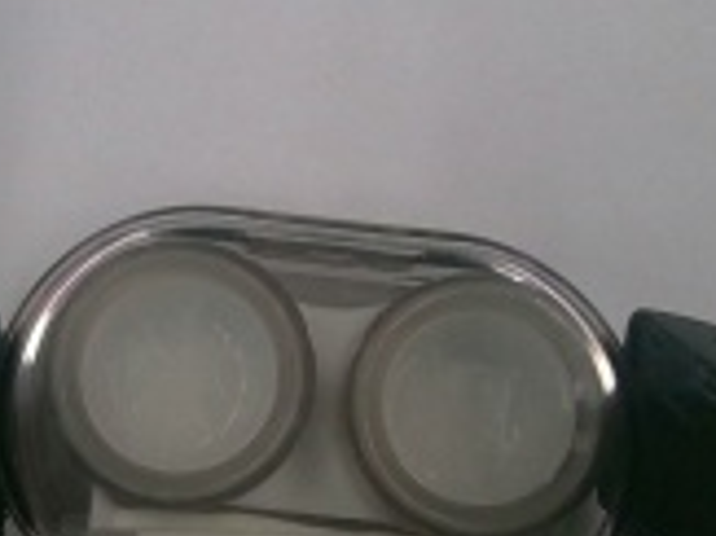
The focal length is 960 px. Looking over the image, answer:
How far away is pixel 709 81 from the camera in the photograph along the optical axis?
0.13 metres

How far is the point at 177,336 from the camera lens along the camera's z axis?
0.08m

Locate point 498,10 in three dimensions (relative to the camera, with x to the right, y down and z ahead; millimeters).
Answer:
(17, -32, 126)

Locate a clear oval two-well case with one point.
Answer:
(309, 419)

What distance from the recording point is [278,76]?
12.0cm

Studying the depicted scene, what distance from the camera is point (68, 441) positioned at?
8.2cm

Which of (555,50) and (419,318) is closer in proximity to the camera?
(419,318)

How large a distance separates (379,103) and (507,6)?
0.02m

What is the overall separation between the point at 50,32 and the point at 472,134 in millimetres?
54

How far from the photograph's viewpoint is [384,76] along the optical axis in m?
0.12

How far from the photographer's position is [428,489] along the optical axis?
0.08 meters

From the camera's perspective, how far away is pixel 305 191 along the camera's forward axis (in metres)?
0.12

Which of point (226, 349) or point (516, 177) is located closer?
point (226, 349)

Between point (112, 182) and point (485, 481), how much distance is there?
0.192 feet

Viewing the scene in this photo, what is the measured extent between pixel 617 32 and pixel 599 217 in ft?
0.08

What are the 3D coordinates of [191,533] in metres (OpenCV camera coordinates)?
(-0.015, 0.023, 0.082)

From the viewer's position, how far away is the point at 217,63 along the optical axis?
0.392 feet

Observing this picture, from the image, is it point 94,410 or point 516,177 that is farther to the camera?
point 516,177
